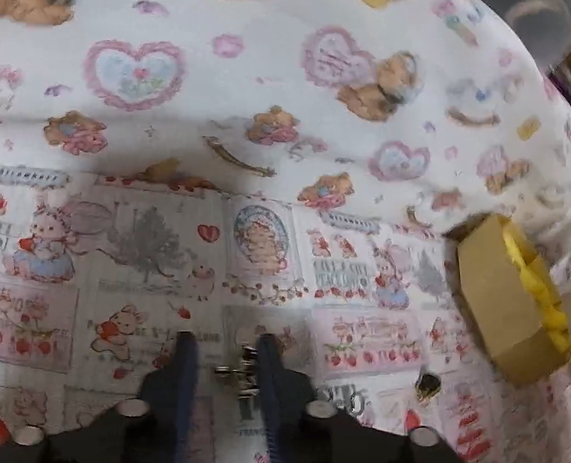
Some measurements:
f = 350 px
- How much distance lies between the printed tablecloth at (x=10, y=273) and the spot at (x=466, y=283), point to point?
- 24.6 cm.
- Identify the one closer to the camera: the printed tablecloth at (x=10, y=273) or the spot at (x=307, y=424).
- The spot at (x=307, y=424).
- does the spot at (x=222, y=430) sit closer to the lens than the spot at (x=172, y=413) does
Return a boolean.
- False
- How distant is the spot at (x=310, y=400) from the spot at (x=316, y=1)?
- 12.1 cm.
